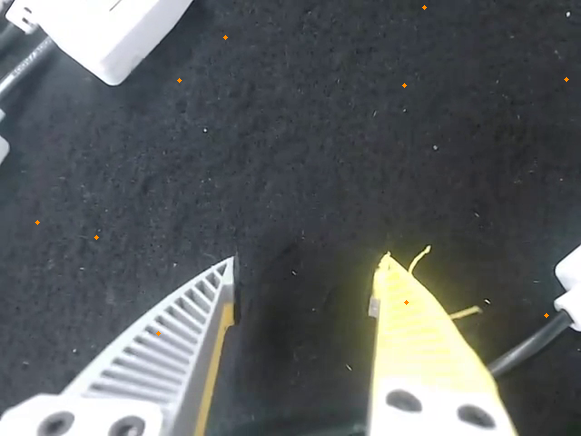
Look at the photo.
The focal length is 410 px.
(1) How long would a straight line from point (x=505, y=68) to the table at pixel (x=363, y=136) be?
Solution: Best guess: 6.0 cm.
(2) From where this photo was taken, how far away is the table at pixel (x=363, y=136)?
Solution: It's roughly 15.0 cm from the lens.
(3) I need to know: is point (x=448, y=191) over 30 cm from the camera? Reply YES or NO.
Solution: NO
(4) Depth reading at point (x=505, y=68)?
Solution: 15.4 cm.
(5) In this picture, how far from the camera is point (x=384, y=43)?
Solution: Around 15.6 cm.
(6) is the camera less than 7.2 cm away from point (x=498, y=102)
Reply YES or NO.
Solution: NO
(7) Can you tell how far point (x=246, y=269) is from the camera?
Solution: Somewhere near 14.2 cm.
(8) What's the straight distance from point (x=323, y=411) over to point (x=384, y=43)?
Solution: Roughly 13.2 cm.
